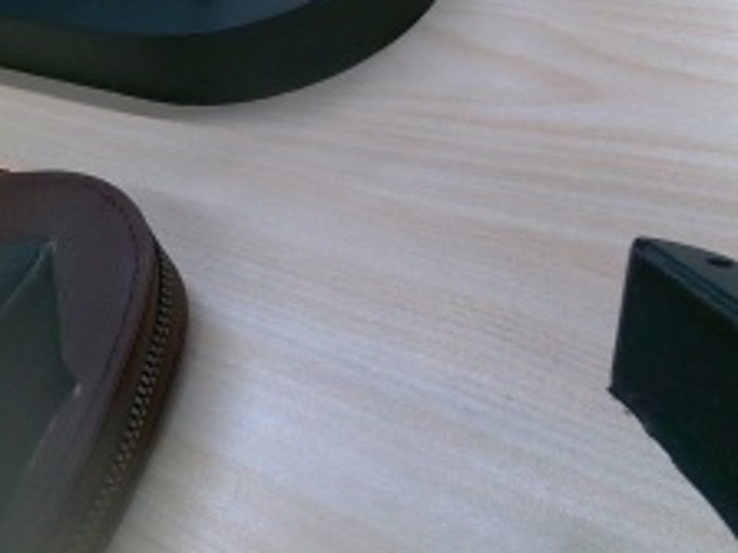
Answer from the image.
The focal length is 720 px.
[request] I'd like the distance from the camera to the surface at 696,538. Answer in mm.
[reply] Approx. 143 millimeters
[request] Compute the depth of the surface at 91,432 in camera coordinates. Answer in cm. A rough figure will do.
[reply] Approx. 14 centimeters
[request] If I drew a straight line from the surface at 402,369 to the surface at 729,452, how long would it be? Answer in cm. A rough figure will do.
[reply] Approx. 9 centimeters
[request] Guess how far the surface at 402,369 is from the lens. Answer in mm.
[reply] Approx. 169 millimeters
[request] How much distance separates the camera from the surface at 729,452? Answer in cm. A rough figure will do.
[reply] Approx. 8 centimeters
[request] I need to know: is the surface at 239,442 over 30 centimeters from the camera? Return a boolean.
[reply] False
